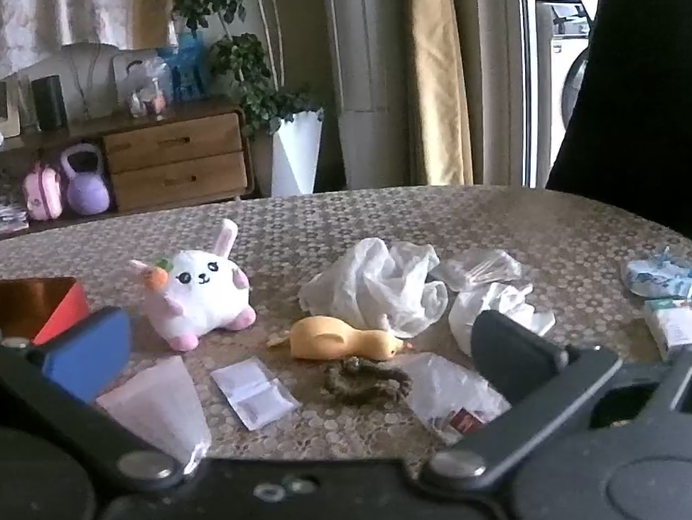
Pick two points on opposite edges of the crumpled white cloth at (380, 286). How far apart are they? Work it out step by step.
Actual size ≈ 15.2 cm
Edges: (314, 276), (446, 296)
Size in pixels = √((446 − 314)² + (296 − 276)²) = 134 px
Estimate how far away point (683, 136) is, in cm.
69.0
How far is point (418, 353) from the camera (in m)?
0.47
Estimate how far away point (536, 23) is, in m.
1.74
